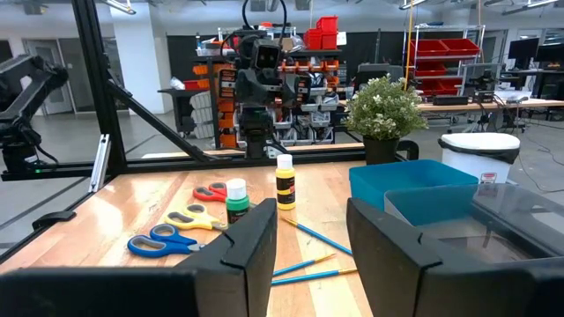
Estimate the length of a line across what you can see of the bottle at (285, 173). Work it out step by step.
True span ≈ 9.9 cm
Edges: (285, 154), (285, 209)
Span in pixels = 209 - 154 = 55 px
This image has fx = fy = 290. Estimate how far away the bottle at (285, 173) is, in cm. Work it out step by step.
Depth = focal length × true span / span in pixels = 290 × 9.9 / 55 = 52.2 cm
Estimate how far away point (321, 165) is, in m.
0.764
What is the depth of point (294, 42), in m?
2.208
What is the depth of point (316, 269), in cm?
36.7
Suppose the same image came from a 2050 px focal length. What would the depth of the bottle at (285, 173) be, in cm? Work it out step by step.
Depth = focal length × true span / span in pixels = 2050 × 9.9 / 55 = 369.0 cm
